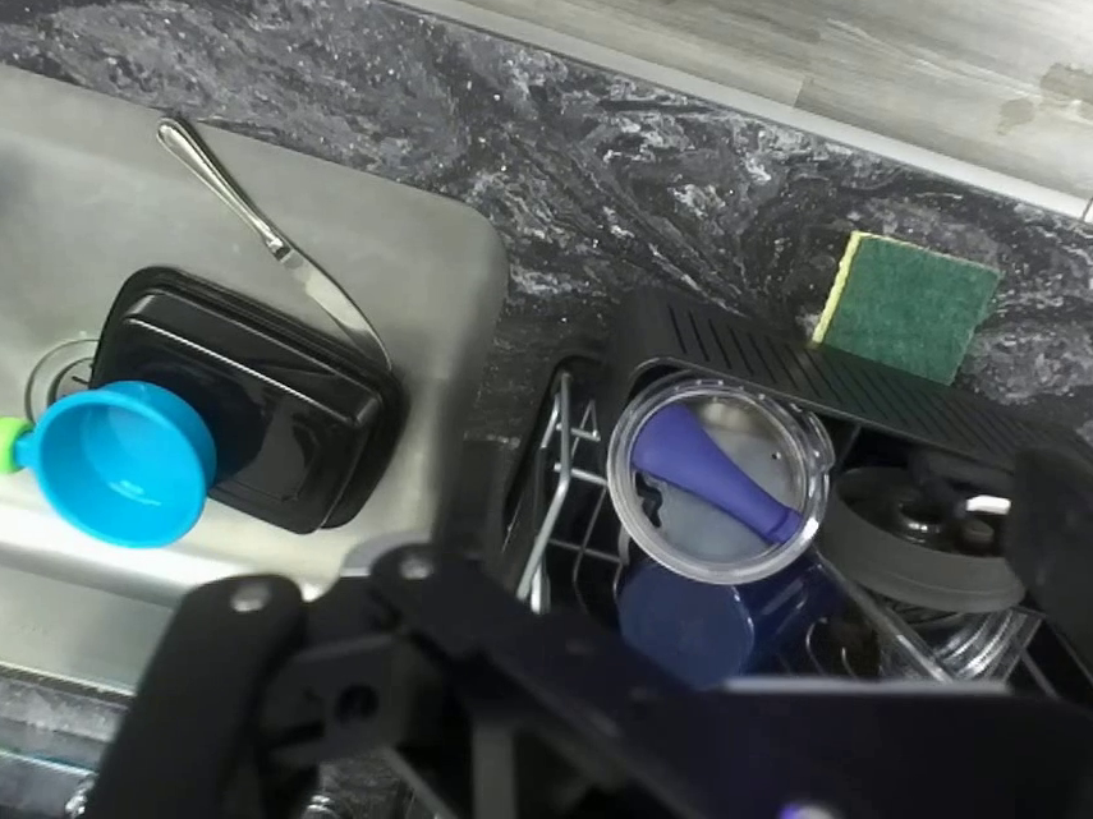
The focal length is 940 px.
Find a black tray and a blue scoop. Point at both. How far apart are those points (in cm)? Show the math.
Black tray: pixel (279, 380), depth: about 63.9 cm
Blue scoop: pixel (127, 461), depth: about 64.5 cm
Difference in the image plane: about 12.0 cm
Depth difference = 64.5 - 63.9 = 0.6 cm
Total distance = sqrt(difference in the image plane^2 + depth difference^2) = sqrt(12.0^2 + 0.6^2) = 12.0 cm
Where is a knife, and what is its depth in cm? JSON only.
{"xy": [260, 226], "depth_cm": 63.9}
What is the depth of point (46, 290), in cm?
66.3
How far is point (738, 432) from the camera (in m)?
0.380
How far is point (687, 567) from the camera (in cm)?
35.4
